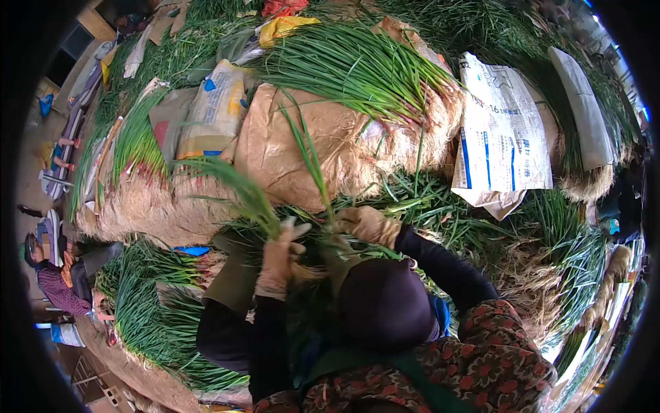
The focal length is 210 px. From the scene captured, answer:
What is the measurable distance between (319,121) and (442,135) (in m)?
0.344

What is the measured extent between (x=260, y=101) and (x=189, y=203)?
38.2cm

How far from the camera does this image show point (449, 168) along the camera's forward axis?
24.20 inches

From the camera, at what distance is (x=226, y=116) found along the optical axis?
562 millimetres

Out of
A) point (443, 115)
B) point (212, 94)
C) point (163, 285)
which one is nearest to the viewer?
point (443, 115)

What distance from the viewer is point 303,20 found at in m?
0.841

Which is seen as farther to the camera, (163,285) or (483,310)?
(163,285)

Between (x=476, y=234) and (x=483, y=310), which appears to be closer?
(x=483, y=310)

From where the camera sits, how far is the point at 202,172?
52.4cm

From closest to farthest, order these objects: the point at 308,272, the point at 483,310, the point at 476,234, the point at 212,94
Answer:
the point at 483,310, the point at 308,272, the point at 212,94, the point at 476,234

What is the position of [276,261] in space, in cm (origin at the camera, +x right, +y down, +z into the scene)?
(-11.5, 10.1, 37.7)

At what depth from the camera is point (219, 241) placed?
0.710 m

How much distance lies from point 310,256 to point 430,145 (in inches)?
18.96

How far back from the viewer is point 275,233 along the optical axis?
1.477 ft

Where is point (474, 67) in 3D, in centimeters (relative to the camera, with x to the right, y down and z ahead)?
(53.8, -54.9, 55.9)

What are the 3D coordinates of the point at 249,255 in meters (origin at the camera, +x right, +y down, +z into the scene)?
(-0.289, 0.159, 0.641)

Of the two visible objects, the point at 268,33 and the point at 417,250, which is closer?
the point at 417,250

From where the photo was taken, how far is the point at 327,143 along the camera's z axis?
544 mm

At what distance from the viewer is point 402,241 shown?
0.366 meters

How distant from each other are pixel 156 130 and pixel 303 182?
55.0cm

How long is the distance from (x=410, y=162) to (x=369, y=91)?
0.779ft

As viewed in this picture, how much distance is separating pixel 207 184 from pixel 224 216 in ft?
0.397

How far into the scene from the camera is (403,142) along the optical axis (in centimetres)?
54.1
